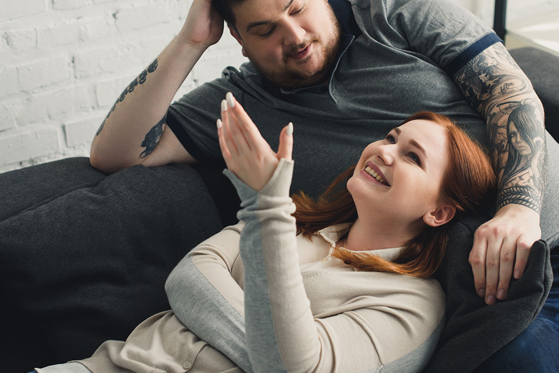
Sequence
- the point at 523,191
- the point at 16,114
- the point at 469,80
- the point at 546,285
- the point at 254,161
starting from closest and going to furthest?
1. the point at 254,161
2. the point at 546,285
3. the point at 523,191
4. the point at 469,80
5. the point at 16,114

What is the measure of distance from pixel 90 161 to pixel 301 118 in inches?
21.7

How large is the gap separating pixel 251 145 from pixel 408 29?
0.87 meters

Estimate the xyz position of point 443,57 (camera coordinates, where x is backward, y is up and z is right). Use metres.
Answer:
(-1.58, 0.31, 0.39)

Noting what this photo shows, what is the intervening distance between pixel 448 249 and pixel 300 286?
1.31 ft

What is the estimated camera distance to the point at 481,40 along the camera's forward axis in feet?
5.12

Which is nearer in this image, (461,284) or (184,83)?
(461,284)

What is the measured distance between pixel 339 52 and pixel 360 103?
0.17m

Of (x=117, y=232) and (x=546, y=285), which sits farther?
(x=117, y=232)

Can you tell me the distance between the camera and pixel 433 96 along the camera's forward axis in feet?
5.06

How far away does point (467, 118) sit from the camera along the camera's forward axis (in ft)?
5.05

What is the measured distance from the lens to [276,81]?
169 centimetres

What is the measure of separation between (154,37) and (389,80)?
41.1 inches

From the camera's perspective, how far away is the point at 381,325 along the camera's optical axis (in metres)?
1.11

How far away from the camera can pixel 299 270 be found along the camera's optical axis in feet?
3.20

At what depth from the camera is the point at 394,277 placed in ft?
3.98

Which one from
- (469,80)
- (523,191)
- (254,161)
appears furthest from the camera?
(469,80)

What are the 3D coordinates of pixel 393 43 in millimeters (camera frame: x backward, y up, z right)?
(-1635, 355, 281)

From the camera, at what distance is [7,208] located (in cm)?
149

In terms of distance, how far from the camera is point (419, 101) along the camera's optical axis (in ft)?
5.06

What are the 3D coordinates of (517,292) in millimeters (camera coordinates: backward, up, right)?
(-1107, -175, 394)

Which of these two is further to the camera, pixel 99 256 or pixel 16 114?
pixel 16 114

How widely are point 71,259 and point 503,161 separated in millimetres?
924
